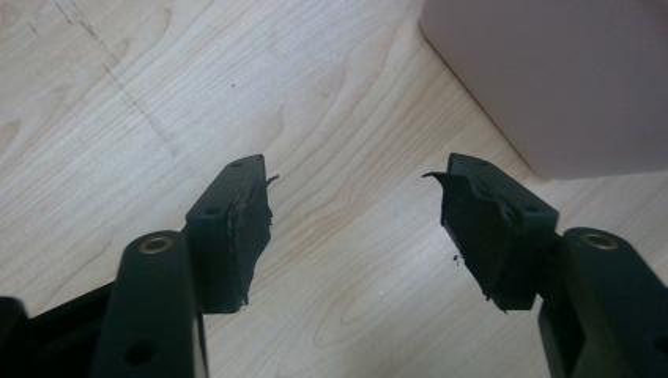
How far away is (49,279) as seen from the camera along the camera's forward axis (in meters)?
0.205

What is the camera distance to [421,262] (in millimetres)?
218

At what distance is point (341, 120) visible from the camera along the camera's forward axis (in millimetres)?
220

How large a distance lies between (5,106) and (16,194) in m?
0.055

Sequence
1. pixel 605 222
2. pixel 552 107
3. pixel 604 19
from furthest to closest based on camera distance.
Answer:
1. pixel 605 222
2. pixel 552 107
3. pixel 604 19

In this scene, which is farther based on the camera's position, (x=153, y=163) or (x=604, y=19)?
(x=153, y=163)

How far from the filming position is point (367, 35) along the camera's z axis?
0.224m

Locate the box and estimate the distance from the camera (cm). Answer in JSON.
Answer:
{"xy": [552, 77], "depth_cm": 15.6}

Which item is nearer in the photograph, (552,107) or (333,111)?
(552,107)

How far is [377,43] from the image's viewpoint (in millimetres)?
225

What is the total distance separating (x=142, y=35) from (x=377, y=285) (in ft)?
0.715

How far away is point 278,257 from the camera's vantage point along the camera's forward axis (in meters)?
0.213

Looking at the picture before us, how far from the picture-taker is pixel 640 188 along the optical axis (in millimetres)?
229

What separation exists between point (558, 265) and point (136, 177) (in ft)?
0.727

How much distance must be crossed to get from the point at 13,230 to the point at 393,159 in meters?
0.237

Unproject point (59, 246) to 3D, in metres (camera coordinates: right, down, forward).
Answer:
(-0.168, 0.035, 0.207)

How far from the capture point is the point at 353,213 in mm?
217

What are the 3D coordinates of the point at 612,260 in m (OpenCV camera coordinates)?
(0.053, 0.014, 0.064)
